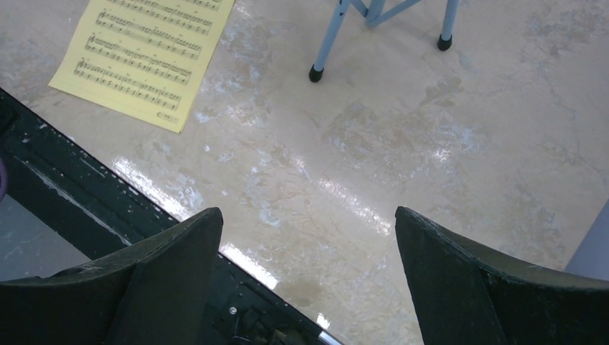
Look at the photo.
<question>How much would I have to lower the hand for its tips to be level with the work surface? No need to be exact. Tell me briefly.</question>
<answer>The fingertips are 302 mm off the work surface.</answer>
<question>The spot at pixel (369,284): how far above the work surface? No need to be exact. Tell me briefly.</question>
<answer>Relative to the work surface, the height of the spot at pixel (369,284) is 0 mm.</answer>
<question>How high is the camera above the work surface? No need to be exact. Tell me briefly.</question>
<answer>The lens's height over the work surface is 452 mm.</answer>
